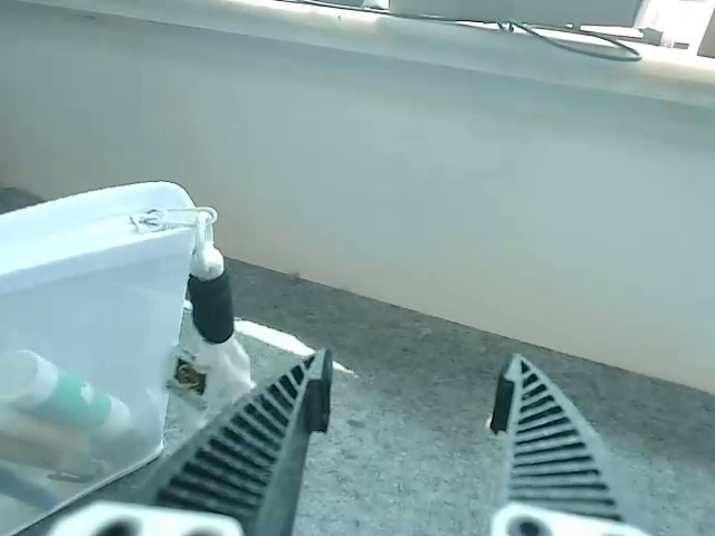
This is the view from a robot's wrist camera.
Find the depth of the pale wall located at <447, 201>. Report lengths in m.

Close to 0.481 meters.

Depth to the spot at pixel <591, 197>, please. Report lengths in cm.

Maybe 43.9 centimeters.

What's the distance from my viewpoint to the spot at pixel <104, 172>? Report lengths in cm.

It's roughly 59.5 centimeters from the lens.

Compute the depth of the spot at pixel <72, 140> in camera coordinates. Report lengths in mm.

I'd say 589 millimeters.

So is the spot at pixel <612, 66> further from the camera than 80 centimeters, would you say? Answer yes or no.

no

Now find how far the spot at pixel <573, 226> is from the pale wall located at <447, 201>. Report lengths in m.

About 0.115 meters.

